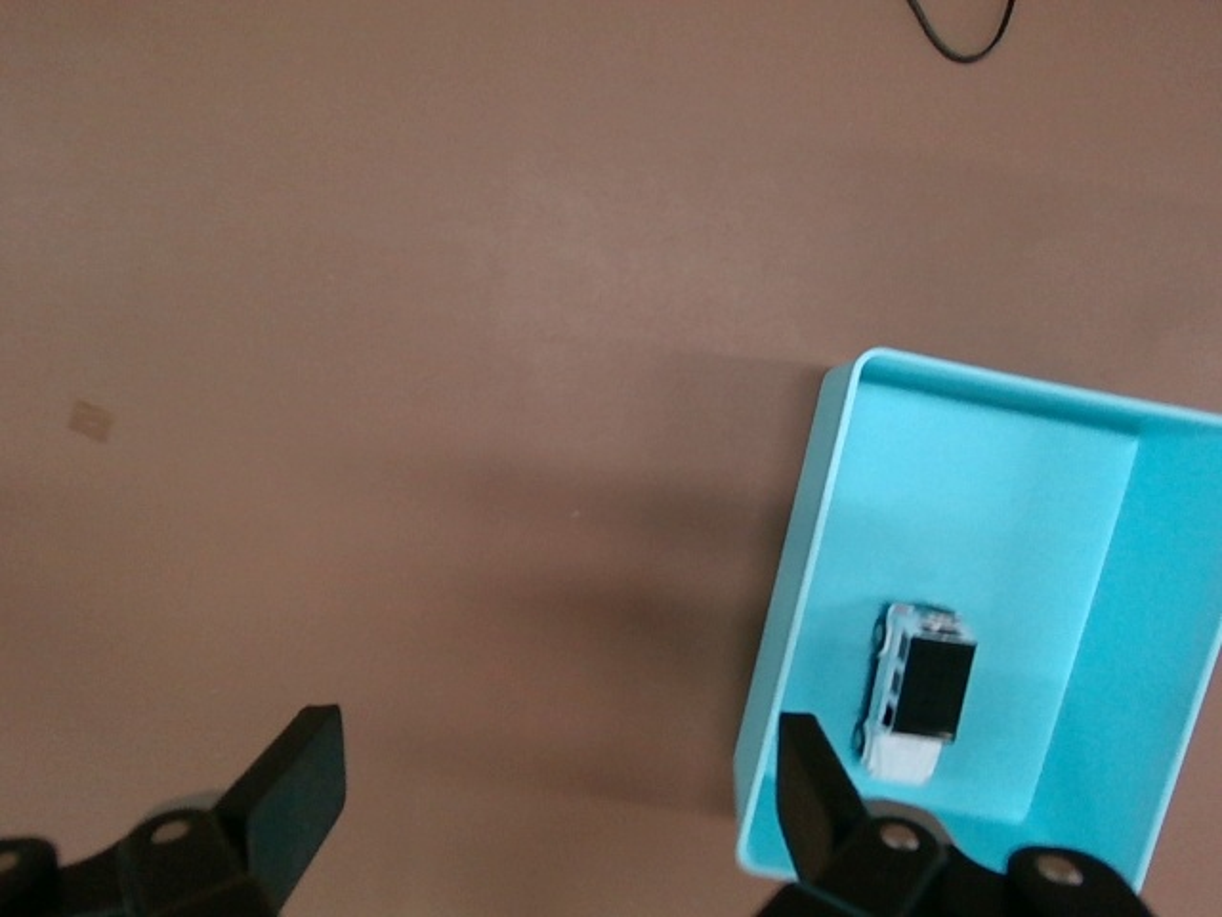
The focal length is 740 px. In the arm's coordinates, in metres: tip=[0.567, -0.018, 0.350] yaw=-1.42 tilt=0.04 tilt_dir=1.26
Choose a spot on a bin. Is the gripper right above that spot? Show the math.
Bin: pixel (787, 612)
Where the gripper would land: (615, 497)
Error right in the image ≈ 0.105 m
Error up in the image ≈ -0.059 m
Image right, in the arm's axes = (cos(yaw), sin(yaw)) = (cos(-1.42), sin(-1.42)) = (0.150, -0.989)
Image up, in the arm's axes = (-sin(yaw), cos(yaw)) = (0.989, 0.150)
Move = error right · image right + error up · image up = 0.105 · (0.150, -0.989) + (-0.059) · (0.989, 0.150) = (-0.043, -0.113) m
Goal = tip + move = (0.567, -0.018) + (-0.043, -0.113) = (0.524, -0.131) m
Length of the move = √((-0.043)² + (-0.113)²) = 0.121 m
Lined up (within 0.02 m)? 0.121 ≥ 0.02, so no
